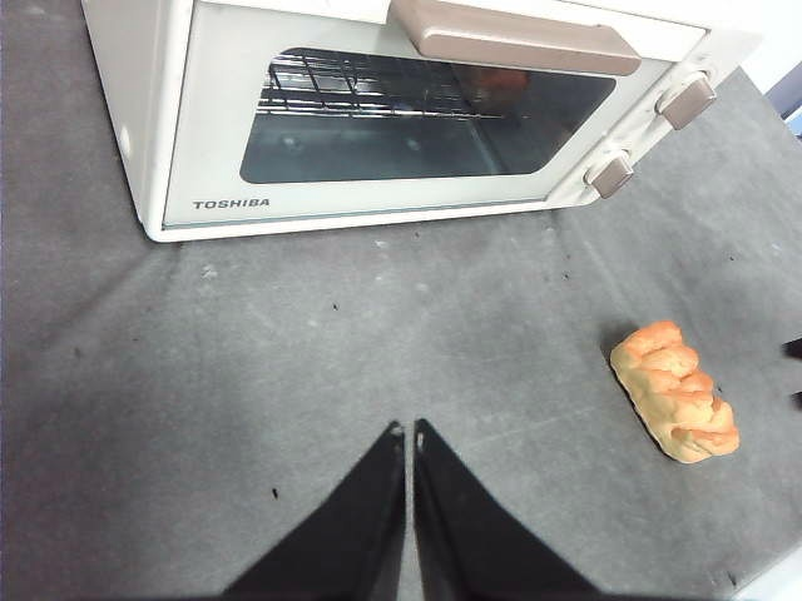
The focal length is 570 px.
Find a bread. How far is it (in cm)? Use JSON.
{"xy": [673, 391], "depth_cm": 41.2}
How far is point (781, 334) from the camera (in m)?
0.59
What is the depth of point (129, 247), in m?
0.33
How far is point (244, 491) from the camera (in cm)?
29.0
